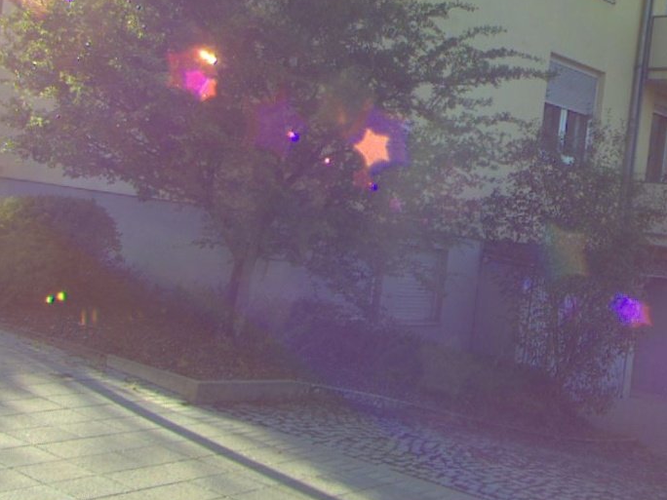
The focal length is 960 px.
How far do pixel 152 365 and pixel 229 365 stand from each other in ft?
2.12

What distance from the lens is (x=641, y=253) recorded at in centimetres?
1134

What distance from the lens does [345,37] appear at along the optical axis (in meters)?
8.23

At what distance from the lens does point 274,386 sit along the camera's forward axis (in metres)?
7.36

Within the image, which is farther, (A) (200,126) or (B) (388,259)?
(B) (388,259)

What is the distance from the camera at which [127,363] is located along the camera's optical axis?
24.6 feet

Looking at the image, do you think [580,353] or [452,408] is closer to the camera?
[452,408]

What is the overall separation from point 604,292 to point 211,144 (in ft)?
18.3

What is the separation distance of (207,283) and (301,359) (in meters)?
2.72

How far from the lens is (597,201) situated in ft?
36.4

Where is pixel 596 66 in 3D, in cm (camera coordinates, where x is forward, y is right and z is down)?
(1545, 435, -291)

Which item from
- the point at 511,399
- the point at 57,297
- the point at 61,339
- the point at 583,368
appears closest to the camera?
the point at 61,339

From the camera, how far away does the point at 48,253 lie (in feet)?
29.9

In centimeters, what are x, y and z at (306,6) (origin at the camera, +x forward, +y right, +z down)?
(812, -21, -196)

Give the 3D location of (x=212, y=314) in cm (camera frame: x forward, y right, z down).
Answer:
(968, -116, 61)

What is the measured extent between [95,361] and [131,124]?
5.78 feet

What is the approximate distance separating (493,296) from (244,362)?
6.44m

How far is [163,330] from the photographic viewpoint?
876cm

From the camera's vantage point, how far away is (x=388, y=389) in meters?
9.18

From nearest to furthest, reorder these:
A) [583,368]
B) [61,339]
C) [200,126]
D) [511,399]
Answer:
[200,126]
[61,339]
[511,399]
[583,368]

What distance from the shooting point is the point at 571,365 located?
11.4 metres

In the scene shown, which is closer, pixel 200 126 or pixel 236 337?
pixel 200 126

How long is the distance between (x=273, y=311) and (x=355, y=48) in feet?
8.78
